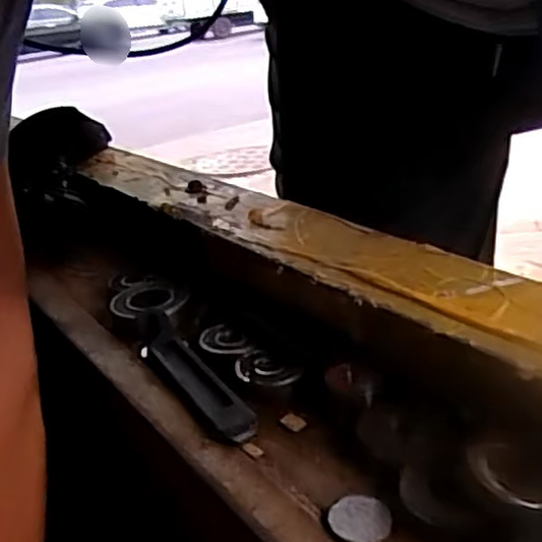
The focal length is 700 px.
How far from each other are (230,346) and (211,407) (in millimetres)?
43

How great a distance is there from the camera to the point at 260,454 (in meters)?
0.250

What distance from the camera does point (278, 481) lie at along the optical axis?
0.236m

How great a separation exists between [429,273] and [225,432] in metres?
0.101

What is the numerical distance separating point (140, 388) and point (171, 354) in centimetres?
2.4

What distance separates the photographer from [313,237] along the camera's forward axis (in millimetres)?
327

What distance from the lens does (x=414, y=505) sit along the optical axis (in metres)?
0.211

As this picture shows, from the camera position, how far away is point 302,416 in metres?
0.266

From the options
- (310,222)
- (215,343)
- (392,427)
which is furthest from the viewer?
(310,222)

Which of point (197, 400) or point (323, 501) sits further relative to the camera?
point (197, 400)

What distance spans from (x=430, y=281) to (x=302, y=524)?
108 millimetres

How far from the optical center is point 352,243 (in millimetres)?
315

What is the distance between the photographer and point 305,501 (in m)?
0.225

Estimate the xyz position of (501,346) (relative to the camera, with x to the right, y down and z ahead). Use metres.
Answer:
(0.071, 0.023, 0.226)

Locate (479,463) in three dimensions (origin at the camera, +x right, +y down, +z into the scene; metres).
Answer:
(0.059, 0.055, 0.210)

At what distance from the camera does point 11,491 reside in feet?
0.850

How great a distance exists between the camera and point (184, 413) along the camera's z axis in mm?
274

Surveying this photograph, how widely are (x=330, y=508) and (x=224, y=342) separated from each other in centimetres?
10.8

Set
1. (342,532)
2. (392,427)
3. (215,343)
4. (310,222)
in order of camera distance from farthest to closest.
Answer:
1. (310,222)
2. (215,343)
3. (392,427)
4. (342,532)

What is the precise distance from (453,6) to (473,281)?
25.0cm

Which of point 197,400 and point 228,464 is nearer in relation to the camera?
point 228,464

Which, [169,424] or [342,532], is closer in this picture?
[342,532]

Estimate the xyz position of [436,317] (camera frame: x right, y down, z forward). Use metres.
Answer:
(0.056, 0.016, 0.246)
